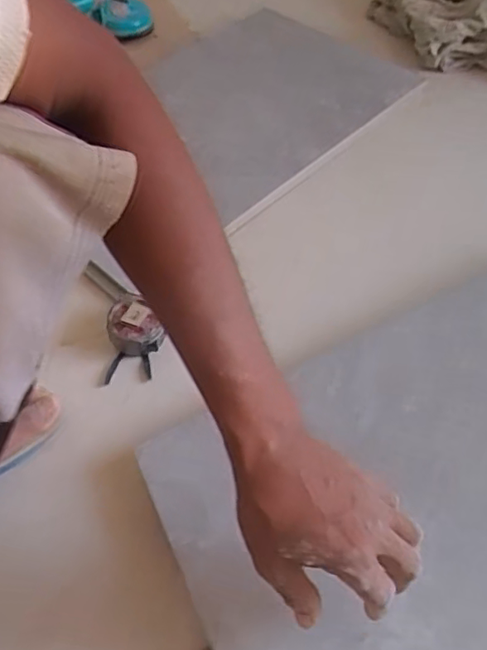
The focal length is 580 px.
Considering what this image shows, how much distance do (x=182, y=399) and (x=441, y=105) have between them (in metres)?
0.635

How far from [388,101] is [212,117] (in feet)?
0.899

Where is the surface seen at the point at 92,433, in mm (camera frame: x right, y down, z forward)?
(-156, 112, 606)

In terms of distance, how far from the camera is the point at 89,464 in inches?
23.12

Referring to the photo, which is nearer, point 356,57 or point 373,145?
point 373,145

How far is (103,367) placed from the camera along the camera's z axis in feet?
2.159

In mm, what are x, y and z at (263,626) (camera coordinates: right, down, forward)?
(16, 229, 448)

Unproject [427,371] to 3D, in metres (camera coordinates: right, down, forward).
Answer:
(0.182, 0.046, 0.573)

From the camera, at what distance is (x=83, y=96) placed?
0.285 metres

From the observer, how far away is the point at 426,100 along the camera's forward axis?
0.899m

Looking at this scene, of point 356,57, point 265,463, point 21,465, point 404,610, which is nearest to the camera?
point 265,463

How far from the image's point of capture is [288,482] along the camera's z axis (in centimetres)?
35.1

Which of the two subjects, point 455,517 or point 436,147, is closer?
point 455,517

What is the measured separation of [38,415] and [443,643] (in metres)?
0.415

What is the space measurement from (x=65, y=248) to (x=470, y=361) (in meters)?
0.430

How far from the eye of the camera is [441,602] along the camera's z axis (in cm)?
45.2

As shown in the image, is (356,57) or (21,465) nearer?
(21,465)

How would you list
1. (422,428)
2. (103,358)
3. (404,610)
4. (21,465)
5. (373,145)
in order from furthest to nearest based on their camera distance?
(373,145), (103,358), (21,465), (422,428), (404,610)

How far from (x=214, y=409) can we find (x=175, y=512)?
7.81 inches

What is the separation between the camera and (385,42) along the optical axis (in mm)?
1040

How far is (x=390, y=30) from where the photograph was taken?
103.7 centimetres

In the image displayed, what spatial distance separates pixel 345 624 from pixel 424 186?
0.603 meters

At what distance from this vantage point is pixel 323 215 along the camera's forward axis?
2.663ft
